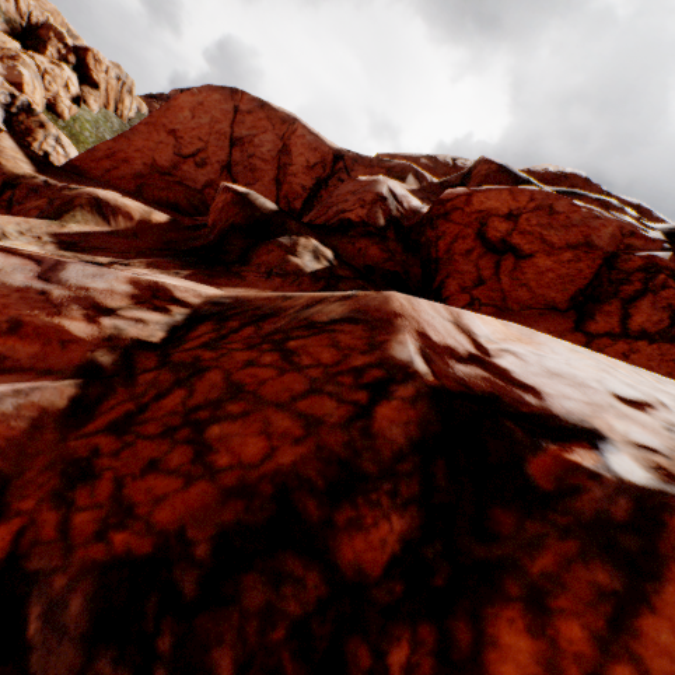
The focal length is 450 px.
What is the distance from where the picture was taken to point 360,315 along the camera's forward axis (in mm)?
5092

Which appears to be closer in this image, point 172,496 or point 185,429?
point 172,496

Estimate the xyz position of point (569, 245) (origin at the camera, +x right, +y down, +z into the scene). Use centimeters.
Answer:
(690, -281, 1379)

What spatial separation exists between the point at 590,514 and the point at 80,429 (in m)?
4.44

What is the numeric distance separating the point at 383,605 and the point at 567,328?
11014 millimetres

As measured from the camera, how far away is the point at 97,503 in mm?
3593

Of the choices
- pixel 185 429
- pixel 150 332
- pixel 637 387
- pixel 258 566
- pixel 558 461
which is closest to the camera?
pixel 258 566

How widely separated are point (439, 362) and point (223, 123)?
2712cm

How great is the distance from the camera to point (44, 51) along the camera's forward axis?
1728 inches

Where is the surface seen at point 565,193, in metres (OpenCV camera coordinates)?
(12.70, -8.16, 25.53)

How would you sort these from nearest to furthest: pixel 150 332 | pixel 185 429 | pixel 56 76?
pixel 185 429 < pixel 150 332 < pixel 56 76

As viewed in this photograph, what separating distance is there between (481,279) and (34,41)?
57133mm

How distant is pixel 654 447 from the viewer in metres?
4.44

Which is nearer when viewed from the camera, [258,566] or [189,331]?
[258,566]

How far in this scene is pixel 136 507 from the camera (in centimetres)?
352

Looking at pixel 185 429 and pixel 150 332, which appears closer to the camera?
pixel 185 429

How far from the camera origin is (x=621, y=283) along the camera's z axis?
1294cm

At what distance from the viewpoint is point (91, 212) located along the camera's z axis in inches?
578

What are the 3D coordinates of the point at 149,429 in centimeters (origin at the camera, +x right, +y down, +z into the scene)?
(-176, 84, 415)

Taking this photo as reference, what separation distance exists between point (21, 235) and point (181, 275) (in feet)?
15.8

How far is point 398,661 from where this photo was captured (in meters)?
3.54

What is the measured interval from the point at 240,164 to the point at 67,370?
78.4 feet

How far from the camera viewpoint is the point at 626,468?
3.90 m
